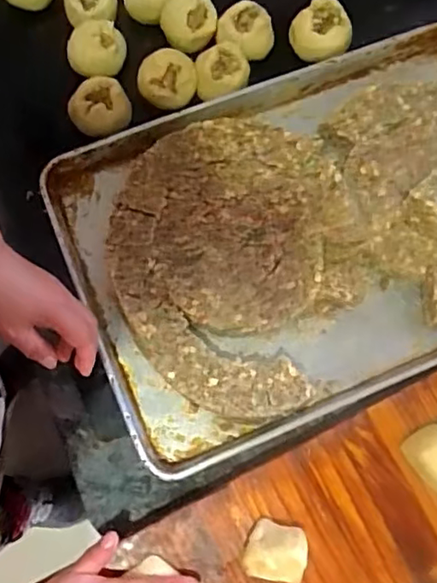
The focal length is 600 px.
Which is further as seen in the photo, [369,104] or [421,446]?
[369,104]

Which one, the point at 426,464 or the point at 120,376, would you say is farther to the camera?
the point at 120,376

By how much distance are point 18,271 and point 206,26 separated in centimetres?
47.3

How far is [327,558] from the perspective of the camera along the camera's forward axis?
62.8 centimetres

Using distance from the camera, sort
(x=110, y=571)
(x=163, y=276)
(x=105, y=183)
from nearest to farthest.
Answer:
(x=110, y=571) < (x=163, y=276) < (x=105, y=183)

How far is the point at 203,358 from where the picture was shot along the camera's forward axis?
658 mm

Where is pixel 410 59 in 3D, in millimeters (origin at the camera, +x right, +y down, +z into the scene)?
(268, -326, 844)

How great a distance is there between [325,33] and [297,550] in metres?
0.64

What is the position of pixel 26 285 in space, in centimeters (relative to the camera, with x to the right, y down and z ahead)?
(-16.9, -0.5, 51.9)

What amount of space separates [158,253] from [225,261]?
0.256ft

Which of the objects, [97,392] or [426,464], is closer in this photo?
[426,464]

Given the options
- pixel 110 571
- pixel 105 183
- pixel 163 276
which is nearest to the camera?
pixel 110 571

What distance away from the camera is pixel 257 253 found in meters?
0.70

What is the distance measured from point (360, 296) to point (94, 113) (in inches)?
15.53

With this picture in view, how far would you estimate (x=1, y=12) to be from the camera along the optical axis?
83.0cm

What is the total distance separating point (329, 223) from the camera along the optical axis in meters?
0.68

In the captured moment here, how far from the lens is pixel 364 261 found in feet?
2.37

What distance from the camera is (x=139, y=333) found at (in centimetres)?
66.6

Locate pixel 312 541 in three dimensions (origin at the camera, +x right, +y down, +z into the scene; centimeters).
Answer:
(9.5, 25.2, 63.0)

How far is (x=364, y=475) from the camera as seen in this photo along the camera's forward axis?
651 mm

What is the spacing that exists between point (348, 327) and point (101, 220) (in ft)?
1.09

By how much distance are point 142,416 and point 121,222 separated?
22.4cm

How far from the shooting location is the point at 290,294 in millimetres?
688
